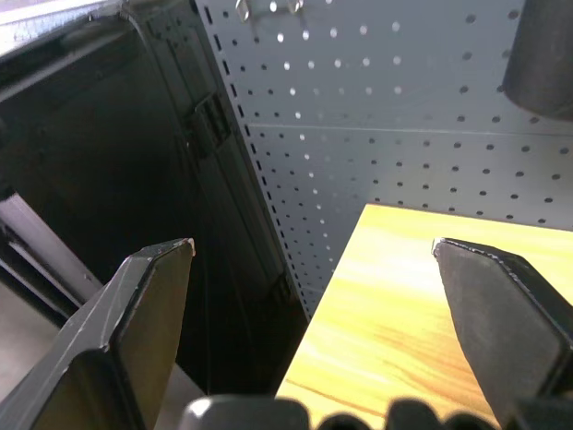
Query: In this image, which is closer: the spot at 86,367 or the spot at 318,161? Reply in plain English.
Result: The spot at 86,367 sits closer.
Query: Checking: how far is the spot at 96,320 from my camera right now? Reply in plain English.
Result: 6.4 cm.
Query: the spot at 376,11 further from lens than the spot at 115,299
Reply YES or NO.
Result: YES
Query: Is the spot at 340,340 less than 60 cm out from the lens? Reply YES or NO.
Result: YES
